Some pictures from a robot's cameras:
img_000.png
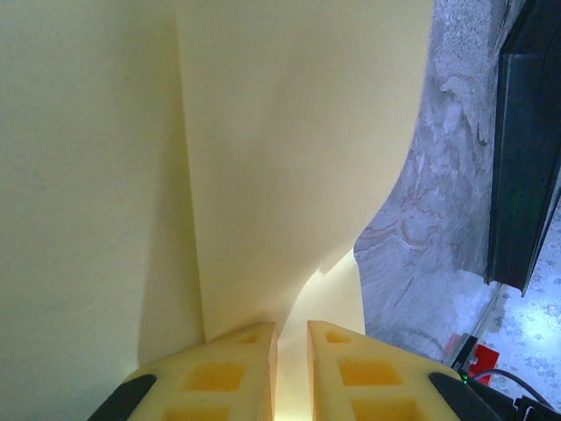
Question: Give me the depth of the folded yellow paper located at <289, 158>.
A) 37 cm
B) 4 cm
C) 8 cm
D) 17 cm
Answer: C

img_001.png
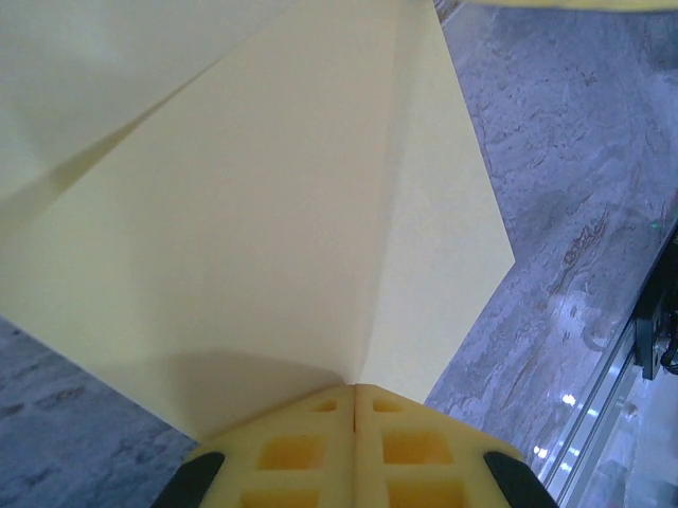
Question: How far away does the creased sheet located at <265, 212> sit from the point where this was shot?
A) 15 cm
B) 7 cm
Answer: B

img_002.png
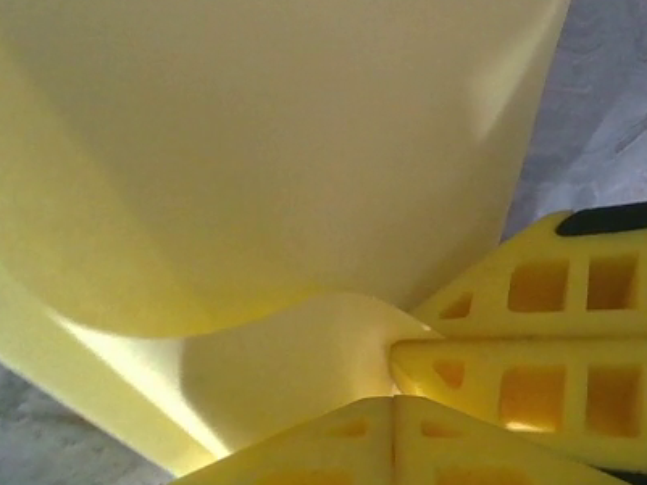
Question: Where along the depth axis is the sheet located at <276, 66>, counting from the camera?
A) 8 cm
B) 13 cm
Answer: A

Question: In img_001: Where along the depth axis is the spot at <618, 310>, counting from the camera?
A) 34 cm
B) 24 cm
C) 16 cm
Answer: B

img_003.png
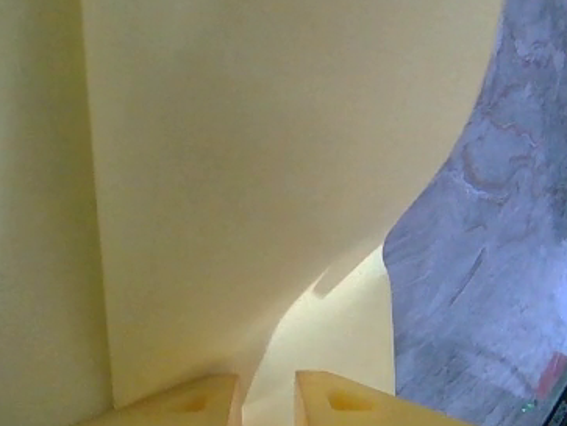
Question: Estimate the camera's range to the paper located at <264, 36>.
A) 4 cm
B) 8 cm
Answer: B

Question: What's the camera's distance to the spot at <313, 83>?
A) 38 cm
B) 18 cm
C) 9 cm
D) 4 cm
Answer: C

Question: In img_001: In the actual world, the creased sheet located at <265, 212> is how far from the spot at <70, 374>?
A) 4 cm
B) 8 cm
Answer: A

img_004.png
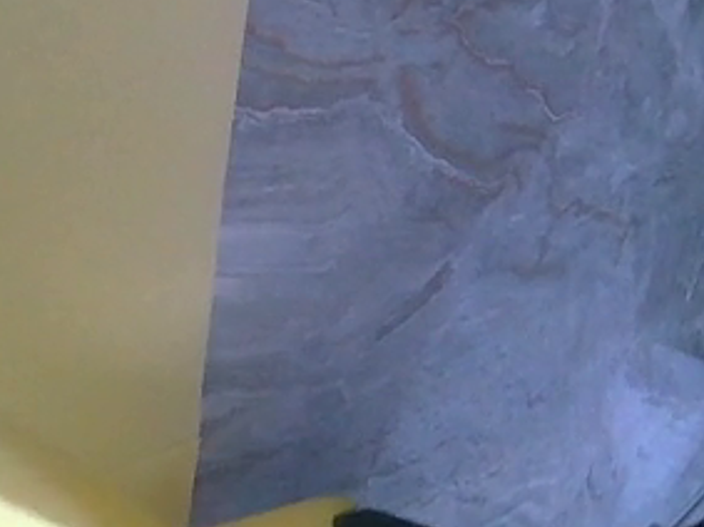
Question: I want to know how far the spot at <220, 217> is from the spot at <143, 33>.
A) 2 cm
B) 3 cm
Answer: B

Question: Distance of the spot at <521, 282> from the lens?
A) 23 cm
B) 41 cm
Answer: A

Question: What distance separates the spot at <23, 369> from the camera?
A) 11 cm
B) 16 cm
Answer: A

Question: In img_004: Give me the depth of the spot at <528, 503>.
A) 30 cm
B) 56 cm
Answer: A

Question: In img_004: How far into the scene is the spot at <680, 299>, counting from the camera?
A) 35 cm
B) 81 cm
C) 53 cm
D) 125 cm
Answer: A

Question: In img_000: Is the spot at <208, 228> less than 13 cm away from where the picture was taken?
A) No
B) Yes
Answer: B

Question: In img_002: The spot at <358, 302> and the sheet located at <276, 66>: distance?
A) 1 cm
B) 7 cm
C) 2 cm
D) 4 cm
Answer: D

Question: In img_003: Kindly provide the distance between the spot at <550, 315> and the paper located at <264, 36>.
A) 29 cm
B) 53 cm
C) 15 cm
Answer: A

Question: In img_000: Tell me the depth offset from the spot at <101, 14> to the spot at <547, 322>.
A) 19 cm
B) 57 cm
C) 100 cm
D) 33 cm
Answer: B

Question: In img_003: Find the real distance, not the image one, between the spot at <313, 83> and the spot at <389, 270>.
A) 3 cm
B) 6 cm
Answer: B

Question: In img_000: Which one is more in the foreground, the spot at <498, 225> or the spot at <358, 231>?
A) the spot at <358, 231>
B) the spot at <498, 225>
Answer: A

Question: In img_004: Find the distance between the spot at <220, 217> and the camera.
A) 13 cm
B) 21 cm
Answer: A

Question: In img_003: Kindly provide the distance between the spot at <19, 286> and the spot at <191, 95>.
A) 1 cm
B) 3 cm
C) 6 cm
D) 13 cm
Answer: B

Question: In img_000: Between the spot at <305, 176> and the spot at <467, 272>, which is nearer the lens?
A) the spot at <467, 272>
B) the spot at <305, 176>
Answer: B

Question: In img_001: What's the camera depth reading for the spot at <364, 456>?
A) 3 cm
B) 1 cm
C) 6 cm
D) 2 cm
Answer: C

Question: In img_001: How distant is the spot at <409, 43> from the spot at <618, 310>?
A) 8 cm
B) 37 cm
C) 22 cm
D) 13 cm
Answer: C

